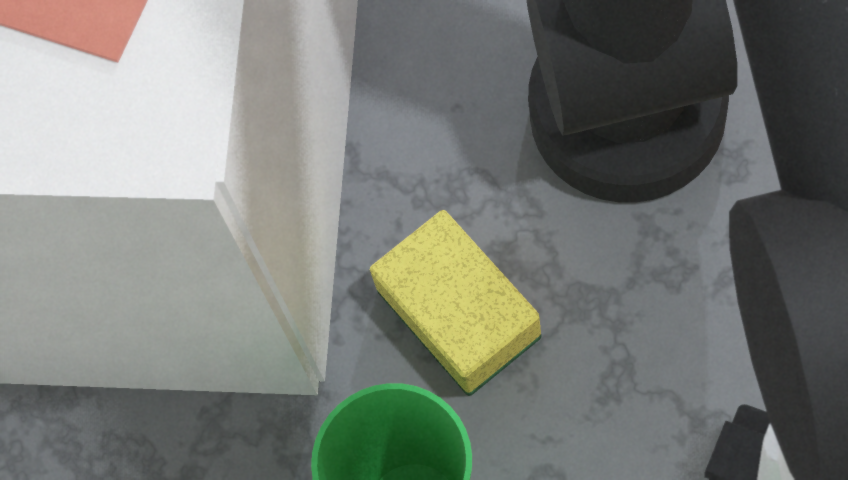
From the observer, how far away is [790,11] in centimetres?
51.0

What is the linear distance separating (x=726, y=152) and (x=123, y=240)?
1.335 ft

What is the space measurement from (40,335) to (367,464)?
18.9 cm

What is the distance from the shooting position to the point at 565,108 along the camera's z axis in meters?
0.988

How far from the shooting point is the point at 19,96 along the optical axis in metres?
0.817

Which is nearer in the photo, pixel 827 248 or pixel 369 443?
pixel 827 248

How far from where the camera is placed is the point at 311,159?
1.008 m

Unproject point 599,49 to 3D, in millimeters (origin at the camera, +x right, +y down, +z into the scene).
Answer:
(91, -99, 973)

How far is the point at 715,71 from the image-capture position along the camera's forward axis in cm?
98.7

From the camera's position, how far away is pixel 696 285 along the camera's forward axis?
107.4 cm

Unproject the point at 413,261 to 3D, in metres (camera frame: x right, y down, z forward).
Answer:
(-0.006, 0.012, 1.052)

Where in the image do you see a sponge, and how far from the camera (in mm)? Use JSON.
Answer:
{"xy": [456, 302], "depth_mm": 1041}

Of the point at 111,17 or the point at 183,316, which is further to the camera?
the point at 183,316

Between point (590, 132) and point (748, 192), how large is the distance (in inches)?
3.96

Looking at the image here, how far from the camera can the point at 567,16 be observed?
977mm

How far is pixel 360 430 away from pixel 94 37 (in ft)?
0.893

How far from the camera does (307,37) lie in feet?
3.233

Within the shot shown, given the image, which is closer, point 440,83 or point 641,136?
point 641,136
